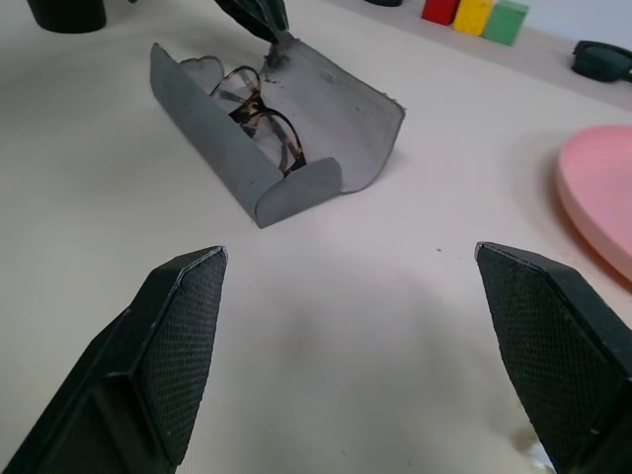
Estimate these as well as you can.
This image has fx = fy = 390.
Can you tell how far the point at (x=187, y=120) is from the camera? Approximately 25.4 centimetres
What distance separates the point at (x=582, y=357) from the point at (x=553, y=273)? Approximately 1.7 centimetres
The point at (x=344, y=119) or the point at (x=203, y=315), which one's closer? The point at (x=203, y=315)
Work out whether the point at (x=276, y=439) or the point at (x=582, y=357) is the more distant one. The point at (x=276, y=439)
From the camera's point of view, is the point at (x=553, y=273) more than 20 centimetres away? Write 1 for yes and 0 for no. 0
